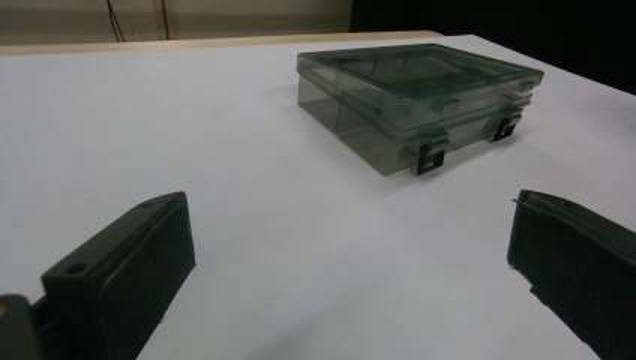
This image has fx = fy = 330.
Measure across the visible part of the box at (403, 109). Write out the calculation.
Actual size ≈ 20.4 cm
Edge pixels: (314, 115), (529, 102)
Size in pixels = √((529 - 314)² + (115 - 102)²) = 215 px
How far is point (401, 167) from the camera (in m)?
0.247
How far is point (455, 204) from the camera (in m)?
0.230
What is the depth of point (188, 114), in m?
0.269
